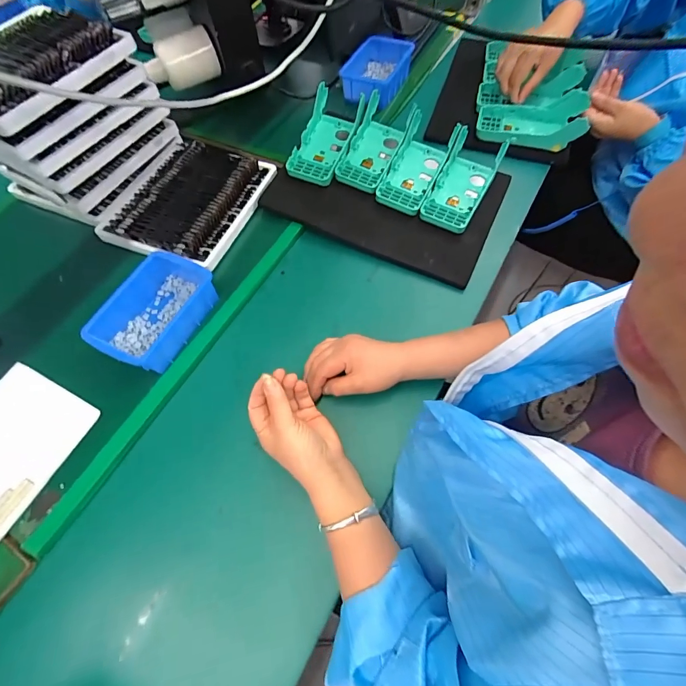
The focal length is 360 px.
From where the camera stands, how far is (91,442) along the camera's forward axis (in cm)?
42.5

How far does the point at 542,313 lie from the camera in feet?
1.365

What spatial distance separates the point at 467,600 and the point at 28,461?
1.556 feet

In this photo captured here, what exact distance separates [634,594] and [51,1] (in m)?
1.247

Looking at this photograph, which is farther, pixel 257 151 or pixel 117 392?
pixel 257 151

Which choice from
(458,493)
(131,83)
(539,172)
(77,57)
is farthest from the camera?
(539,172)

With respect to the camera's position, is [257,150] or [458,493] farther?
[257,150]

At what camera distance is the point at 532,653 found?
16.9cm

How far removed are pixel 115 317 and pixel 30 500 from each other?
8.70 inches

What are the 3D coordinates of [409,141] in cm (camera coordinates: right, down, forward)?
(11.1, -33.9, 61.3)

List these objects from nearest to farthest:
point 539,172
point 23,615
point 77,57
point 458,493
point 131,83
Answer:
point 458,493 < point 23,615 < point 77,57 < point 131,83 < point 539,172

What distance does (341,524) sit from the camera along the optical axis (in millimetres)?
341

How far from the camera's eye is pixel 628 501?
0.539ft

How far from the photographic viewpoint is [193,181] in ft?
1.892

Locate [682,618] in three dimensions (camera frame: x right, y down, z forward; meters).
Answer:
(0.123, 0.100, 0.132)

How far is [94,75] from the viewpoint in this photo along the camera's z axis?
48.9cm

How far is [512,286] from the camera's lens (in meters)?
1.157

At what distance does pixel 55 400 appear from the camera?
1.466 ft

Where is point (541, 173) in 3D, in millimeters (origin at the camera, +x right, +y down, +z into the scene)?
(338, -288, 621)

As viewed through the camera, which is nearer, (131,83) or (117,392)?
(117,392)

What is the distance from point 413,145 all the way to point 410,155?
24 mm

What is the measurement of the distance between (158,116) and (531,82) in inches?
25.02

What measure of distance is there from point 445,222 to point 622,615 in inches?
19.90
